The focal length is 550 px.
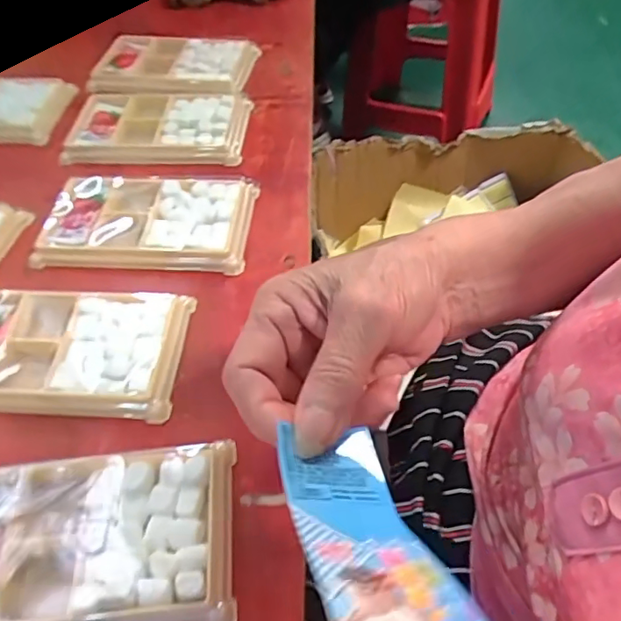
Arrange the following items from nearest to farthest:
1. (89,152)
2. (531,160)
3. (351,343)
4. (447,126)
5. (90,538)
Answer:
(351,343) → (90,538) → (89,152) → (531,160) → (447,126)

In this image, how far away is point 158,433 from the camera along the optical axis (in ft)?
0.921

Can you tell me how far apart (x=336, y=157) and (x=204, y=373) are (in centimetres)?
77.3

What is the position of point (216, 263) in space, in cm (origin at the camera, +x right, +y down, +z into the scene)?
(-5.9, -2.9, 34.2)

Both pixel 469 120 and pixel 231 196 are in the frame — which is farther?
pixel 469 120

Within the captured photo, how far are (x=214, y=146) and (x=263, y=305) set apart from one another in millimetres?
220

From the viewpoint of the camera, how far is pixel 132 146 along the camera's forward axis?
1.338ft

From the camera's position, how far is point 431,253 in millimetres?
237

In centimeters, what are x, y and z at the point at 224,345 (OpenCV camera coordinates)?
(-5.0, 2.0, 31.6)

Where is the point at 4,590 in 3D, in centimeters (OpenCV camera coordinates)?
(-12.8, 11.7, 22.9)

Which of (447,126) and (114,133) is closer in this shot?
(114,133)

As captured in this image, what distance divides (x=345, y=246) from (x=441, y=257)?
3.066ft

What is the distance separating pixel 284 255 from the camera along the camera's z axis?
349 millimetres

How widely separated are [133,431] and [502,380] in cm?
25.1

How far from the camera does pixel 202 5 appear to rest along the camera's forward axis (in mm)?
558

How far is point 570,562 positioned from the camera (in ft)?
0.753

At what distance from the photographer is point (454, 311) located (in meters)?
0.260

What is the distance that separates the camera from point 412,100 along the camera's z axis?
1.715m

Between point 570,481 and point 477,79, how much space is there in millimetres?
1318

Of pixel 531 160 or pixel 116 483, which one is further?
pixel 531 160

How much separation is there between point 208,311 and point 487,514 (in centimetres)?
19.8

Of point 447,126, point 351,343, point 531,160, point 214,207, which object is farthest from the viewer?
point 447,126

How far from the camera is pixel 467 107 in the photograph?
1.350 metres
